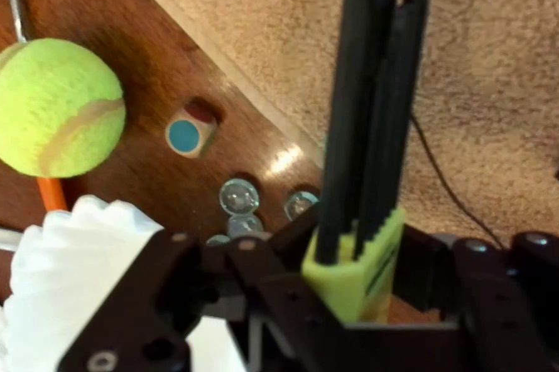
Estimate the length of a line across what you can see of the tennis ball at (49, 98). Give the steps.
Real span: about 6.1 cm
Edge pixels: (49, 39), (49, 177)
Span in the image = 177 - 39 = 138 px
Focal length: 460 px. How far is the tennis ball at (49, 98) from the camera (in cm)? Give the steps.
Distance from the camera = focal length * real span / span in the image = 460 * 6.1 / 138 = 20.3 cm
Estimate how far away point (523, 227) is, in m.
0.203
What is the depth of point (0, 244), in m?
0.297
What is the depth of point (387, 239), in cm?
12.0
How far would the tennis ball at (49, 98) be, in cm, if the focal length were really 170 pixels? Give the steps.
Distance from the camera = focal length * real span / span in the image = 170 * 6.1 / 138 = 7.5 cm
